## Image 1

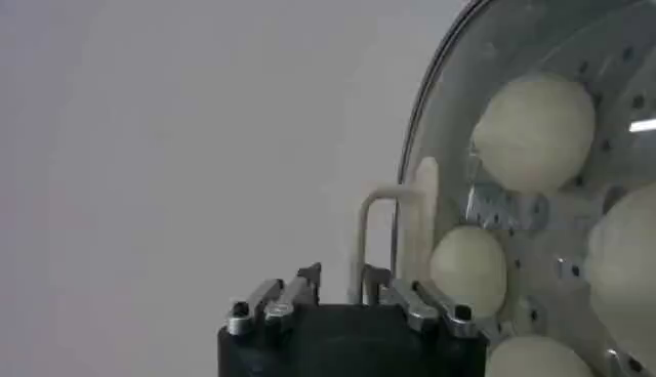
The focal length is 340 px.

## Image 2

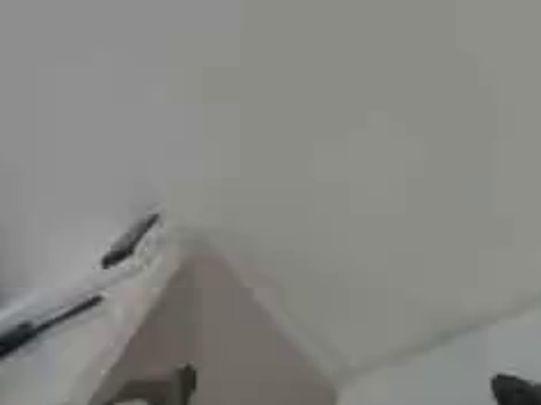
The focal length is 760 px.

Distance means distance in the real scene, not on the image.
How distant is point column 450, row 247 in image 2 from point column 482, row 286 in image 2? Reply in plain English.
I get 4.7cm.
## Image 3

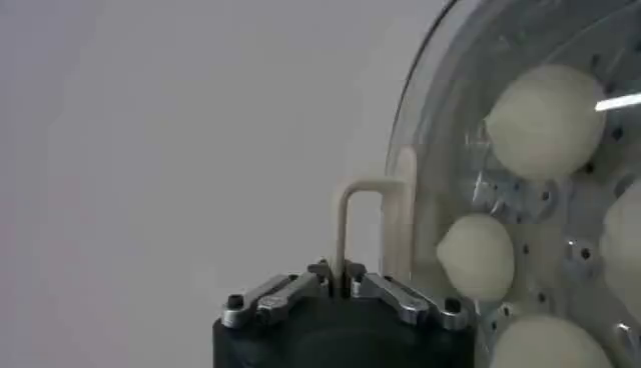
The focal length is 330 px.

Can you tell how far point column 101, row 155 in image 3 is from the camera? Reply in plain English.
Its depth is about 50.6cm.
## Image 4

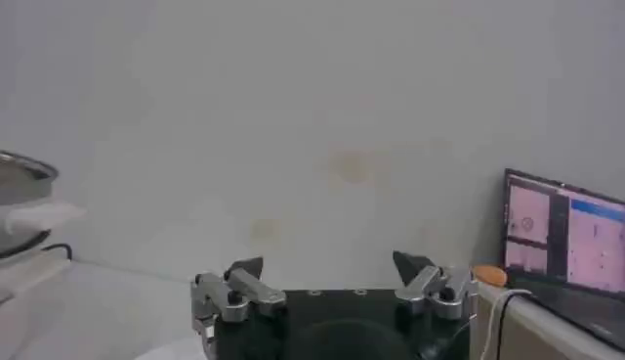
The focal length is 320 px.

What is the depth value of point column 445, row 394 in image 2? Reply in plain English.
Looks like 62.1cm.
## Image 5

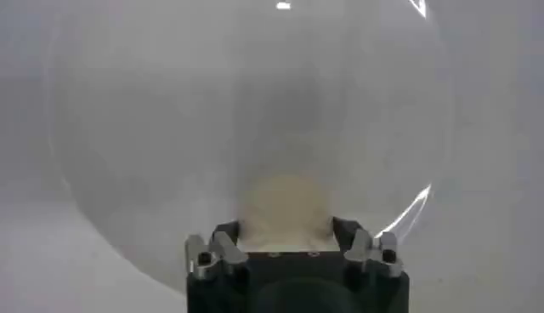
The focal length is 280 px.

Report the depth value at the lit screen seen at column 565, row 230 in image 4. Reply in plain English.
The camera is 73.6cm from the lit screen seen at column 565, row 230 in image 4.
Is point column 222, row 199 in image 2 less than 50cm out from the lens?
No.
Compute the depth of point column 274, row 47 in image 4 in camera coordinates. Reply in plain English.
65.1cm, roughly.
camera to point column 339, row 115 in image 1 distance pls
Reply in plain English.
Looks like 51.1cm.
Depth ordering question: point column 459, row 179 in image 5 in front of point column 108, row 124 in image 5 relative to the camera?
No.
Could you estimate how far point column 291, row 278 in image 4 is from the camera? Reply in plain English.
The depth is 69.7cm.
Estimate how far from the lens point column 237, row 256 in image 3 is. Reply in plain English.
About 52.9cm from the camera.
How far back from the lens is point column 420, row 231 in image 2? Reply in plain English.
Around 66.8cm.
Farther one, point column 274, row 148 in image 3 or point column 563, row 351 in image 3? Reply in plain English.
It's point column 274, row 148 in image 3.
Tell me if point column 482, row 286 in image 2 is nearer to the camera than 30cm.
No.
